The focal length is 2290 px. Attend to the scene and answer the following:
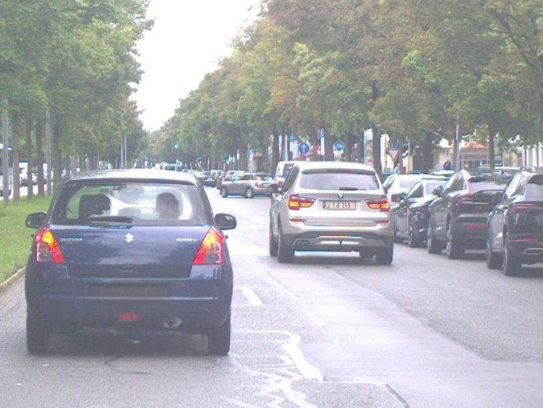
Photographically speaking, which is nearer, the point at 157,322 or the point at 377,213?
the point at 157,322

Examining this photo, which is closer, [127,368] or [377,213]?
[127,368]

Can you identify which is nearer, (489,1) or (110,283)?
(110,283)

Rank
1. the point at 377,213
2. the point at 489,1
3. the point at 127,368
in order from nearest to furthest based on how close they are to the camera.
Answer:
1. the point at 127,368
2. the point at 377,213
3. the point at 489,1

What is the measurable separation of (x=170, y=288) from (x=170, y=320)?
0.24 meters

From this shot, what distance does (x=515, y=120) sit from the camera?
54315 millimetres

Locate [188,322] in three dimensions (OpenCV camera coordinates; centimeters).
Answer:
(-64, 90, 1746)

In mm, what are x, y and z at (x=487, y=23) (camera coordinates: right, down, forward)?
(4458, -3688, 47398)

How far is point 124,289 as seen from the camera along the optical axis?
17.4m

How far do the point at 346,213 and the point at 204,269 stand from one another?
18571mm

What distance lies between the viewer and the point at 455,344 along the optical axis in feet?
66.6

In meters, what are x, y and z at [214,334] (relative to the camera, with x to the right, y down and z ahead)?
(-0.45, 1.02, 18.16)

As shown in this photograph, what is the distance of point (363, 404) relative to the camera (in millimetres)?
14912

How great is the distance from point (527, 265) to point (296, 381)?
1754 centimetres

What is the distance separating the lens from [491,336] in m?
21.6

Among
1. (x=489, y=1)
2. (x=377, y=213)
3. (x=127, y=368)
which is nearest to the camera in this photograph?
(x=127, y=368)

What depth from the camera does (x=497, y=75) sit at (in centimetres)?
5321

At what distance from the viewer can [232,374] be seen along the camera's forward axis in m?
17.1

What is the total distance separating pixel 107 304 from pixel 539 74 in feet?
102

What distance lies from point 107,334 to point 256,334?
293cm

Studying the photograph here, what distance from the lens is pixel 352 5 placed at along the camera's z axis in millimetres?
68736

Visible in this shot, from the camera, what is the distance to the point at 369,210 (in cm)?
3592

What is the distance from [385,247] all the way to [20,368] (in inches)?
751
